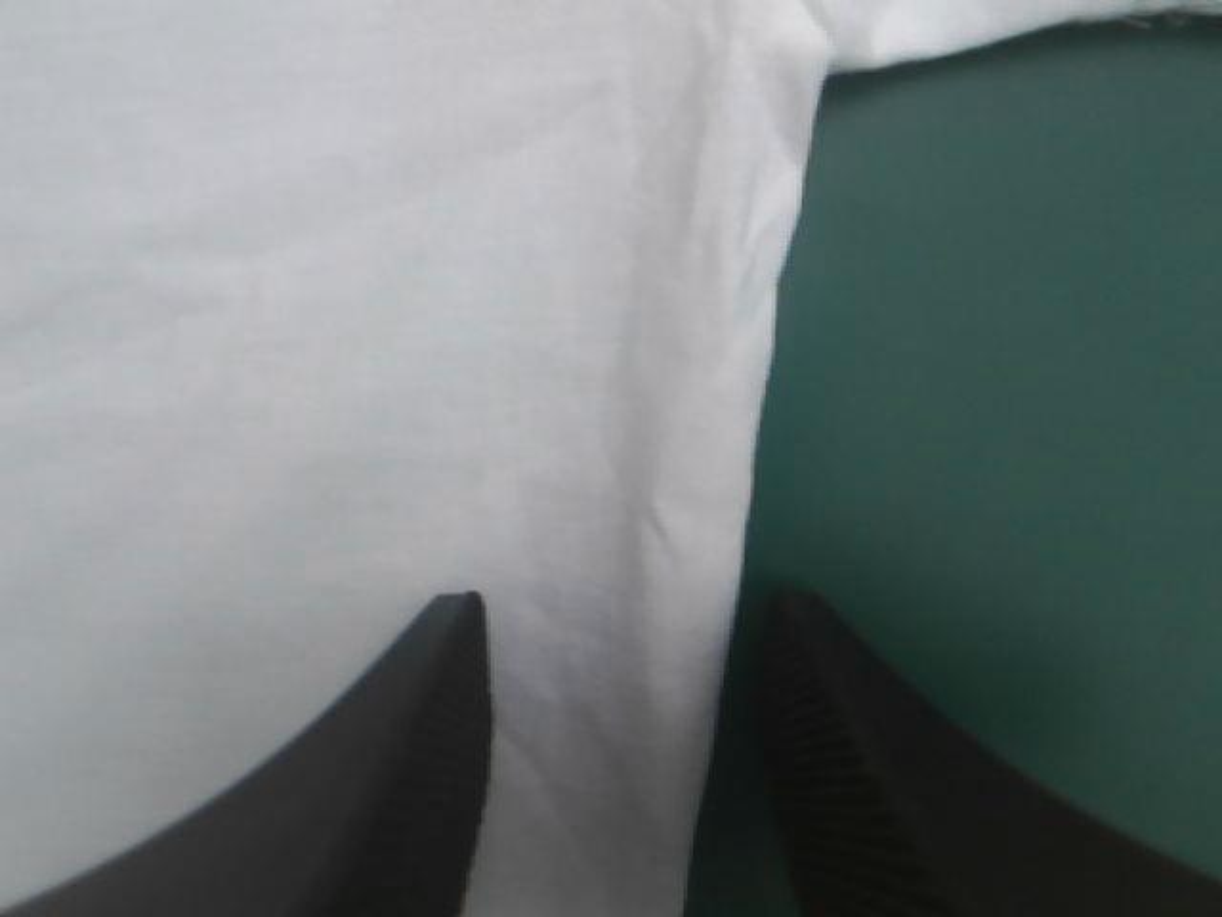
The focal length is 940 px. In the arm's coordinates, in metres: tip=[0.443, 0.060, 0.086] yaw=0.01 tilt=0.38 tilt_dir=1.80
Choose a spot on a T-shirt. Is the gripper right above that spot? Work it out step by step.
T-shirt: at (346, 344)
Going straight down, the gripper lands at: (622, 651)
Gap right in the picture ≈ -0.039 m
Gap up in the picture ≈ 0.040 m
Picture right, in the arm's axes = (cos(yaw), sin(yaw)) = (cos(0.01), sin(0.01)) = (1.000, 0.010)
Picture up, in the arm's axes = (-sin(yaw), cos(yaw)) = (-0.010, 1.000)
Move = gap right · picture right + gap up · picture up = -0.039 · (1.000, 0.010) + 0.040 · (-0.010, 1.000) = (-0.039, 0.040) m
New position = tip + move = (0.443, 0.060) + (-0.039, 0.040) = (0.404, 0.100) m
Length of the move = √((-0.039)² + 0.040²) = 0.056 m
Lined up (within 0.02 m)? 0.056 ≥ 0.02, so no
